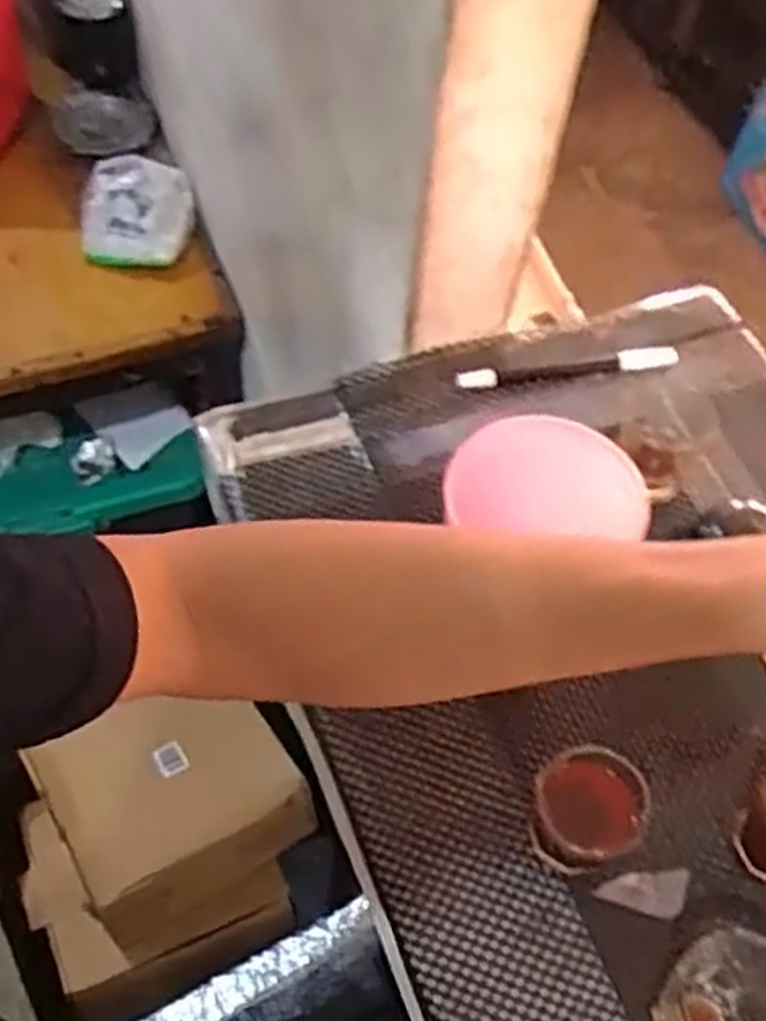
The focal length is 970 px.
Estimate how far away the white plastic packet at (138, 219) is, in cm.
104.4
